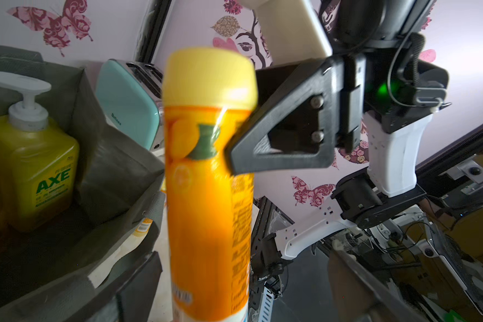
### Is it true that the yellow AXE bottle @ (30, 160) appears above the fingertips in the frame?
yes

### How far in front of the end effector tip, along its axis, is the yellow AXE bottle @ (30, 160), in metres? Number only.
0.168

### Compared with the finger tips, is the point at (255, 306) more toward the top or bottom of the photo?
bottom

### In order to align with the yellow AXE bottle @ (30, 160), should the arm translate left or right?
left

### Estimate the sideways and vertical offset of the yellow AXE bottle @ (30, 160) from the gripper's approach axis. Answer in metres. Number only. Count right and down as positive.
[-0.298, 0.031]

